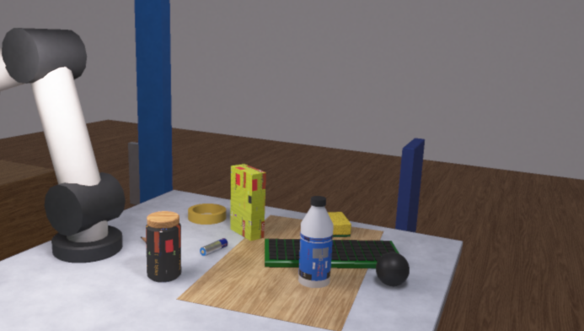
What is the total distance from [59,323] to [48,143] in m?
0.397

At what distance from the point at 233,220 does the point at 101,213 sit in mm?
317

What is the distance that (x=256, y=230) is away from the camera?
4.113ft

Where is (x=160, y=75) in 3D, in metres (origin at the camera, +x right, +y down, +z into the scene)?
(-0.648, -0.442, 2.618)

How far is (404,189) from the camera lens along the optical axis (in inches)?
97.68

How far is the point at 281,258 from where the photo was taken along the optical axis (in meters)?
1.120

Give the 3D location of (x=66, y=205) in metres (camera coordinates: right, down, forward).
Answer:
(-0.459, 0.082, 1.086)

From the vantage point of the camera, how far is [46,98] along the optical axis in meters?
1.079

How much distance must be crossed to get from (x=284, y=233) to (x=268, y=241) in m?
0.095

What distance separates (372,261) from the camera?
3.707ft

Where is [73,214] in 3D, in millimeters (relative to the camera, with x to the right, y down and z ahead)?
(-442, 100, 1081)

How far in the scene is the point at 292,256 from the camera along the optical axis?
1.133m

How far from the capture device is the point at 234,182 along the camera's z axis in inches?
50.25

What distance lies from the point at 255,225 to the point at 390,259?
1.168ft

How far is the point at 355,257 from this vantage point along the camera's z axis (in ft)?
3.729

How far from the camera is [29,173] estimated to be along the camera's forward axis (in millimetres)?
2674
